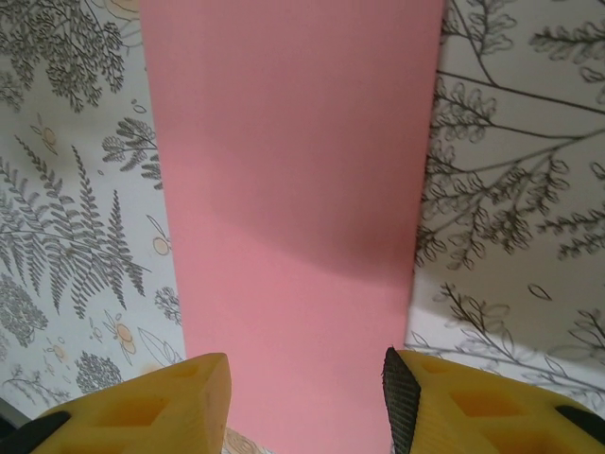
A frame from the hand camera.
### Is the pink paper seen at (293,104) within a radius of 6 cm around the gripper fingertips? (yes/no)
No.

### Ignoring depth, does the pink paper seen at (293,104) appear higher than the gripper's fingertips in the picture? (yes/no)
Yes.

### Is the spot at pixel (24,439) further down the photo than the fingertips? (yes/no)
Yes.

